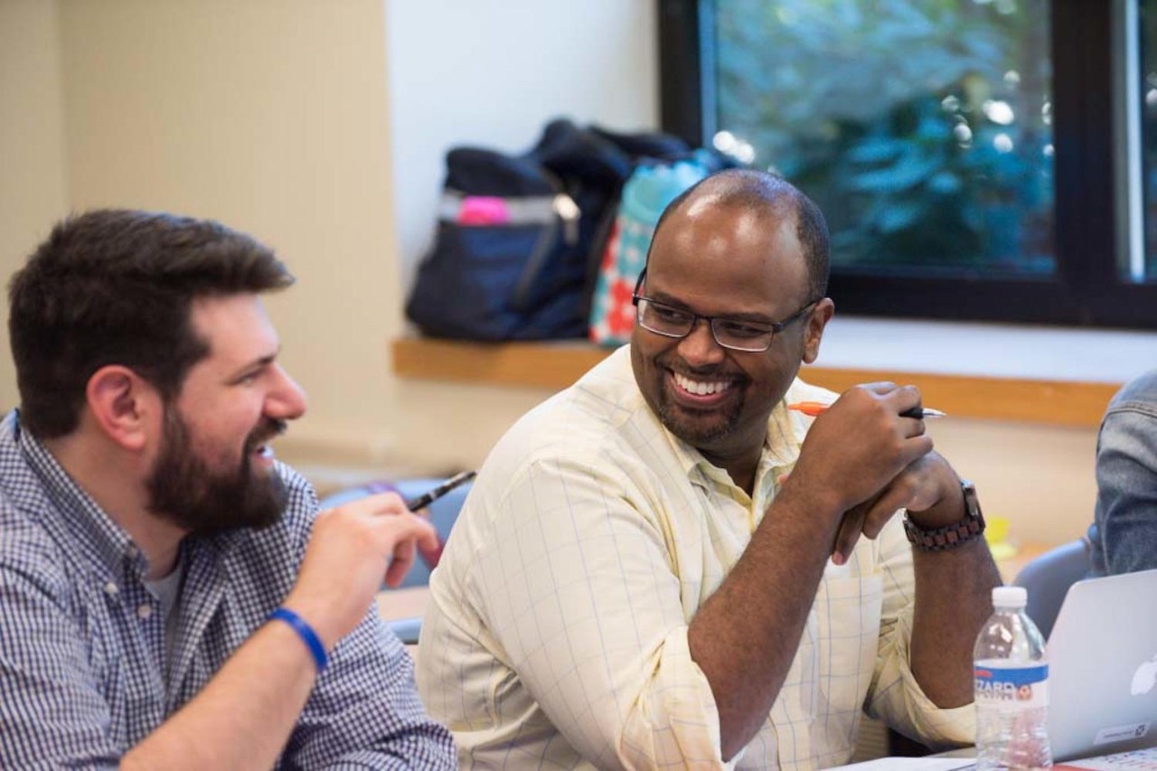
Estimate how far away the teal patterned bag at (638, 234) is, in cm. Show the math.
Edges: (699, 150), (602, 345)
Physical size ≈ 31.8 cm
Apparent size = sqrt((699 - 602)^2 + (345 - 150)^2) = 218 px
Focal length ≈ 3140 px
Depth = focal length * physical size / apparent size = 3140 * 31.8 / 218 = 458.0 cm
